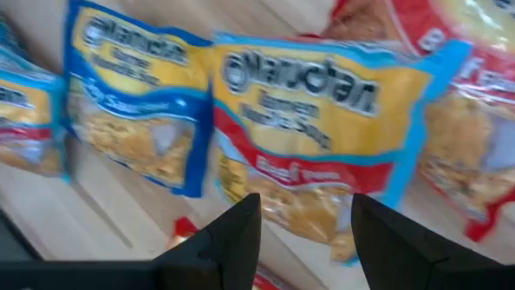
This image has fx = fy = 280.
<question>Turn this picture upside down. Is the blue-edged beef packet near (303,121) then on the right or left of the red packet near (485,113)?</question>
<answer>right</answer>
<question>With the camera turned upside down around its lens axis, which side of the blue-edged beef packet near (303,121) would the red packet near (485,113) be on, right or left?</question>
<answer>left</answer>
